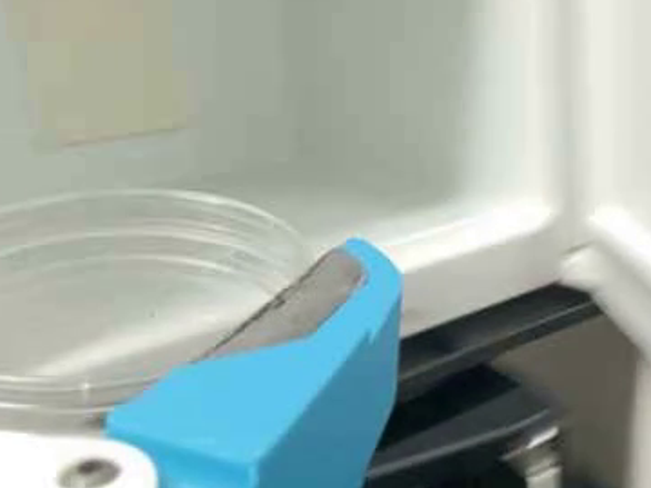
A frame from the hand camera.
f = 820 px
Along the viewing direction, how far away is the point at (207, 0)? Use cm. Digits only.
56.0
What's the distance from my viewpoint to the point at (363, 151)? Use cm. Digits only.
53.9
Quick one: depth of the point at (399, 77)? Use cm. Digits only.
48.4
